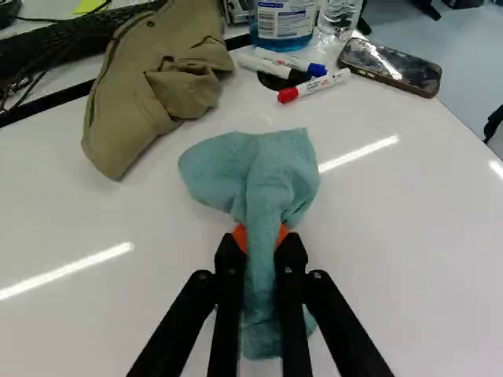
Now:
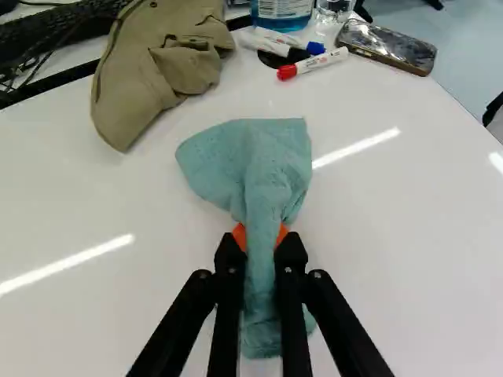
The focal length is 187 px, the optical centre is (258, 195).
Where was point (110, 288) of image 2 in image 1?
[99, 334]
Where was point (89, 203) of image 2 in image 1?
[78, 236]
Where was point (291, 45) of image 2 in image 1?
[291, 67]
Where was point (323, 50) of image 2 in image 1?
[325, 72]
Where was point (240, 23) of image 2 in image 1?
[240, 42]
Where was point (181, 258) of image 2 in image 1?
hidden
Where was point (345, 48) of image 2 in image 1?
[347, 69]
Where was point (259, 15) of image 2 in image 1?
[259, 35]
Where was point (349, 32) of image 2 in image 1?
[351, 52]
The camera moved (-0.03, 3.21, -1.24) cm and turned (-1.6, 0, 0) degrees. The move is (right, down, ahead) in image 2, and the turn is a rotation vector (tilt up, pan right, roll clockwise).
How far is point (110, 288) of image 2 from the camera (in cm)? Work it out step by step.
Match in image 1: (99, 334)
Lens distortion: too large to triangulate
Estimated depth ~ 18.7 cm
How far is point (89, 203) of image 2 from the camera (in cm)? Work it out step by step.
Match in image 1: (78, 236)
Lens distortion: small
With the camera's turn undone = (78, 236) rotated by (1.6, 0, 0) degrees = (79, 231)
Disparity in y = 231 - 203 = 28 px
Pixels from centre = 231 - 195 = 36 px
Depth = (focal length * move down - pixels from centre * move ahead) / disparity = (187 * 3.21 - 36 * (-1.24)) / 28 = (600.27 - (-44.64)) / 28 = 644.91 / 28 = 23.0 cm
